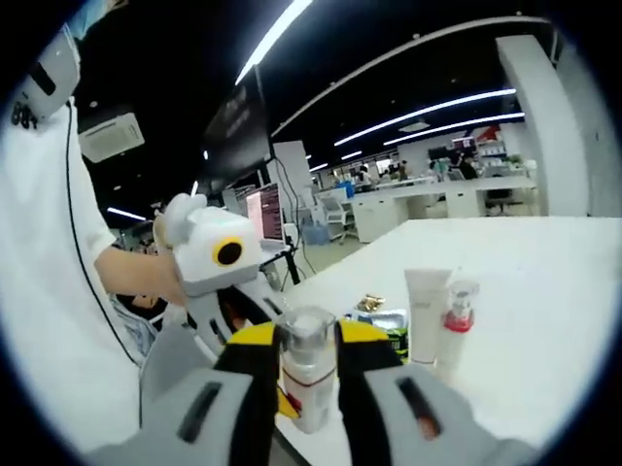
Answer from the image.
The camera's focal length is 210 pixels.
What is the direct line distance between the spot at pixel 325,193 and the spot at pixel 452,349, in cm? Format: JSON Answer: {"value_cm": 371.3}
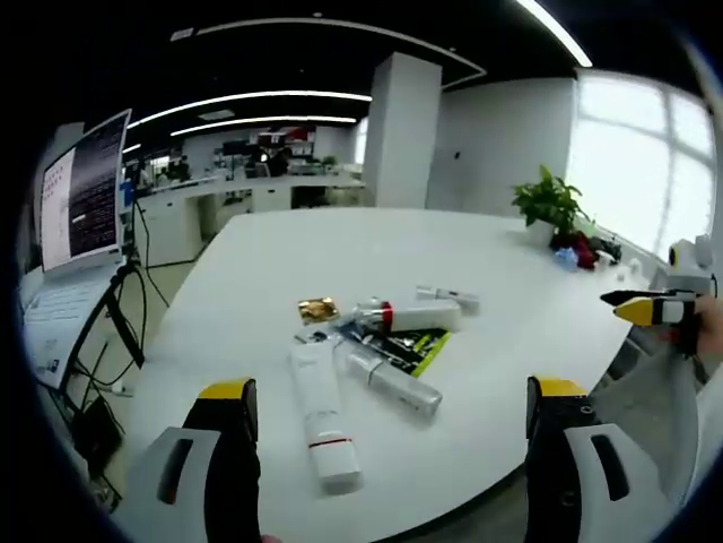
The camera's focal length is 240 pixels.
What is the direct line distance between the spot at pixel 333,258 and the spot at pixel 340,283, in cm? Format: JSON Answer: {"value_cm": 12.9}
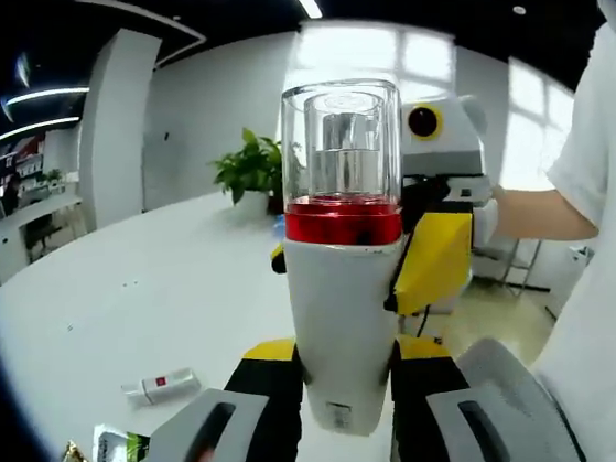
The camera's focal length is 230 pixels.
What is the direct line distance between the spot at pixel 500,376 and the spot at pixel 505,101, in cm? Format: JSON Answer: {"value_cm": 256.5}
